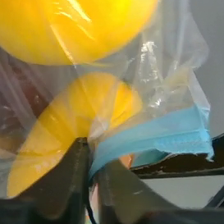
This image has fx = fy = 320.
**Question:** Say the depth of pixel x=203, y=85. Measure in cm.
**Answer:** The camera is 33.0 cm from pixel x=203, y=85.

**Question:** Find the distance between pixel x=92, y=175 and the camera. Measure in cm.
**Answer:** Roughly 11.1 cm from the viewpoint.

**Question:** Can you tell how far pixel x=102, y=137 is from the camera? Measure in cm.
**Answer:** Roughly 12.4 cm.

